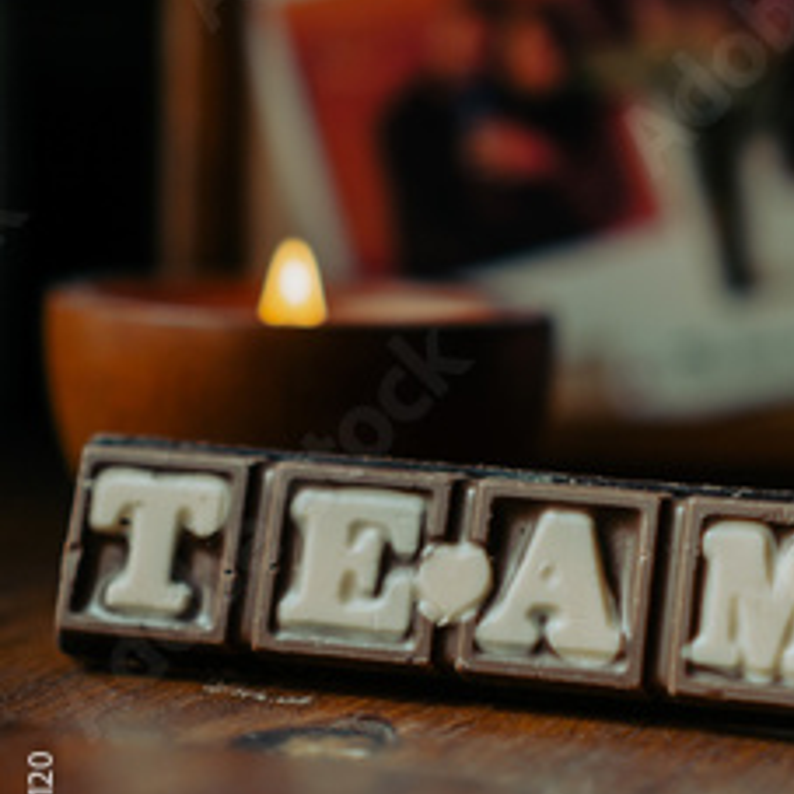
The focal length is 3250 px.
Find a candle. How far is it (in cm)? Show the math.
Pixel: (299, 365)
Endpoints: (47, 351), (547, 379)
Size in pixels = sqrt((547 - 47)^2 + (379 - 351)^2) = 501 px
Physical size: about 8.0 cm
Depth = focal length * physical size / size in pixels = 3250 * 8.0 / 501 = 51.9 cm
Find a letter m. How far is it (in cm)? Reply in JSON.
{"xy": [774, 603], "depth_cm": 44.0}
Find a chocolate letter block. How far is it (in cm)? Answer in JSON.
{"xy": [627, 589], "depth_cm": 44.7}
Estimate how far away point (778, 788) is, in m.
0.427
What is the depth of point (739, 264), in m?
0.671
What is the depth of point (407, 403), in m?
0.518
